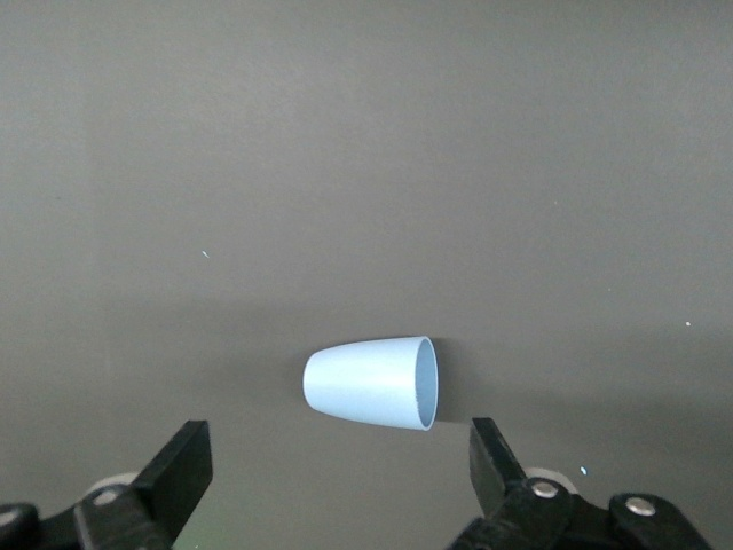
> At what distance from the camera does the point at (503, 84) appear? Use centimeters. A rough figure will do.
36 centimeters
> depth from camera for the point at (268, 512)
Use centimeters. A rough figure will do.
49 centimeters
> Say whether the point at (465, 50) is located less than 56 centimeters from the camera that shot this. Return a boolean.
true
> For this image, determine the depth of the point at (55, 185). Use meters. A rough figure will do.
0.49 meters
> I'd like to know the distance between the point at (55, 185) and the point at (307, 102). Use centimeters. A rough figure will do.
31 centimeters
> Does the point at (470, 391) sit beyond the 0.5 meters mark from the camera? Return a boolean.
false
